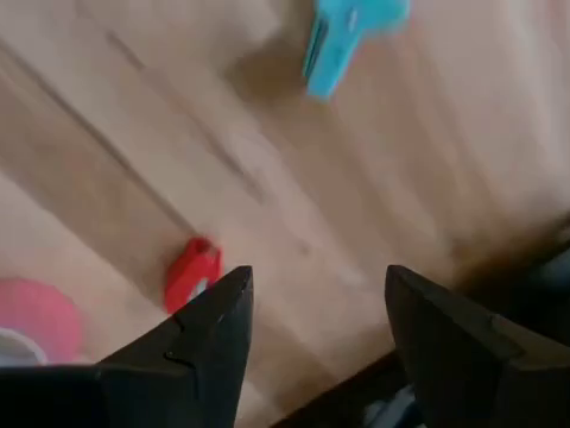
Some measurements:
Query: To center the pink tape roll on the gripper's axis, what sideways and vertical motion is required? Use centimeters. No need to be exact. Tell me briefly.
Result: About 14cm to the left and 5cm down.
Query: Forward gap along the gripper's axis between gripper tips and the pink tape roll? Use centimeters. No need to be exact. Tell me briefly.
Result: Still 5cm.
